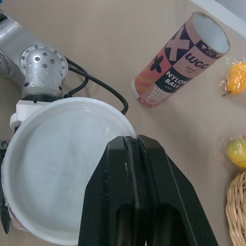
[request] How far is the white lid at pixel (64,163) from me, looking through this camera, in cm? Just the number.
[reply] 10.1
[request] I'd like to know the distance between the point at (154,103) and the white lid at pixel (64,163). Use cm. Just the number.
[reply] 27.3
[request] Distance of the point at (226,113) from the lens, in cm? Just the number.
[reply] 46.7
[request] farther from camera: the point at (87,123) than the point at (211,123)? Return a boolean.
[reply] false
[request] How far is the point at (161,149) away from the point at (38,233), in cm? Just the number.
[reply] 6.4
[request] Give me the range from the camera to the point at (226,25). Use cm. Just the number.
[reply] 67.4
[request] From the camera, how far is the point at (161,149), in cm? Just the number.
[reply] 7.6
